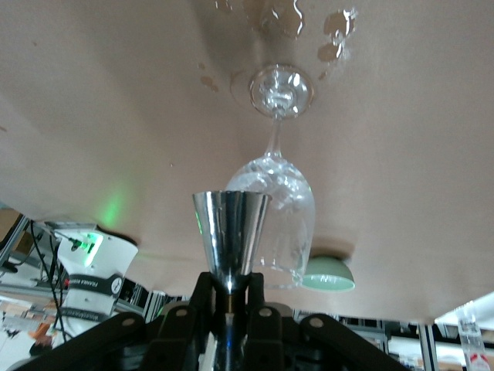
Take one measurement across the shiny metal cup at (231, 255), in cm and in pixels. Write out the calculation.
Actual size ≈ 4.8 cm
Opposite edges: (231, 191), (231, 293)
Apparent size = 293 − 191 = 102 px
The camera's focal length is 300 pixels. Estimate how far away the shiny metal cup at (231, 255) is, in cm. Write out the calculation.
Depth = focal length × actual size ÷ apparent size = 300 × 4.8 ÷ 102 = 14.1 cm
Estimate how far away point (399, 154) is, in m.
0.375
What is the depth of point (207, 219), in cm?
13.9
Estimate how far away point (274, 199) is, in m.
0.232
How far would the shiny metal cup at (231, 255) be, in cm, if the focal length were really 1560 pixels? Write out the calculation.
Depth = focal length × actual size ÷ apparent size = 1560 × 4.8 ÷ 102 = 73.4 cm
